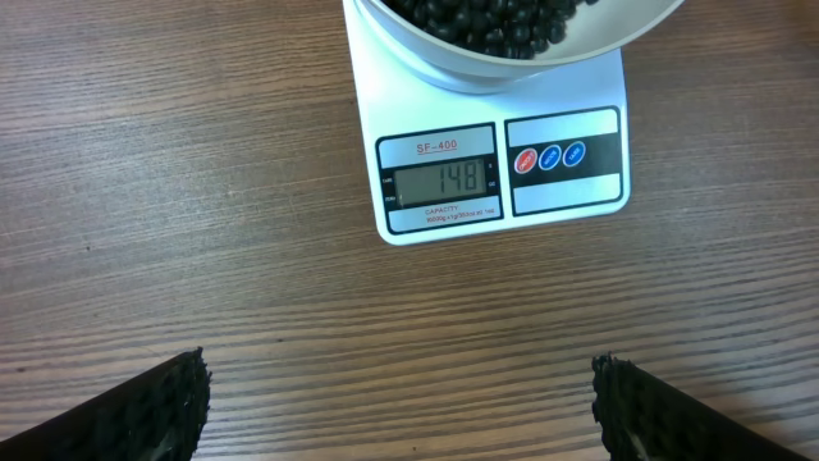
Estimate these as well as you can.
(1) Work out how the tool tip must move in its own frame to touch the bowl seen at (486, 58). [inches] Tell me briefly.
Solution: You'd move 1.1 inches right, 2.5 inches up and 3.6 inches forward.
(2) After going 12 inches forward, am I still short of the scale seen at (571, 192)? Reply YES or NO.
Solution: NO
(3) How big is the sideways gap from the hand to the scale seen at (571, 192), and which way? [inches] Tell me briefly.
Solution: That's 3.7 inches right.
